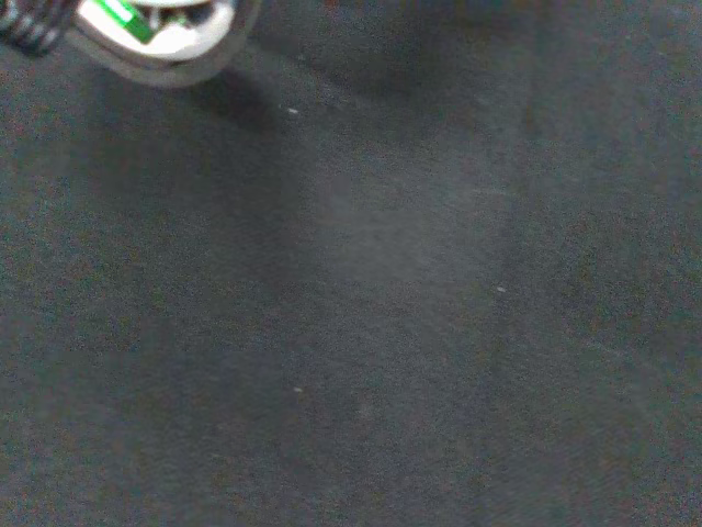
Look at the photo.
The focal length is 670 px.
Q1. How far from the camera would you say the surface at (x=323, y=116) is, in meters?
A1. About 0.137 meters.

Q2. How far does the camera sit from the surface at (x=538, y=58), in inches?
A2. About 6.1 inches.

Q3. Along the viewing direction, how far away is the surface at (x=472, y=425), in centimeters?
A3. About 12.1 centimeters.

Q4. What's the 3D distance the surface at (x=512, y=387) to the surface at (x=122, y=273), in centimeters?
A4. About 7.3 centimeters.

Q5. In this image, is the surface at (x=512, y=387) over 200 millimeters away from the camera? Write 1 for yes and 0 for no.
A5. 0

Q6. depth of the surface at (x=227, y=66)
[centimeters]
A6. About 13.6 centimeters.

